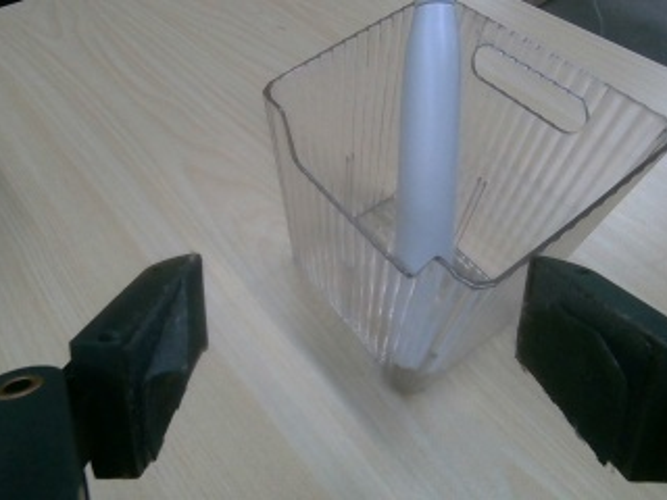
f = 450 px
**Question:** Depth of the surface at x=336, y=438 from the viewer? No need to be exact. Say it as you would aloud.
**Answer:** Twenty centimetres

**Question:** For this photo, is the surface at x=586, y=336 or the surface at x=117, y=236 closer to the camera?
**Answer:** The surface at x=586, y=336

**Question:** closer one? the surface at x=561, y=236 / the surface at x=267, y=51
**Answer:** The surface at x=561, y=236

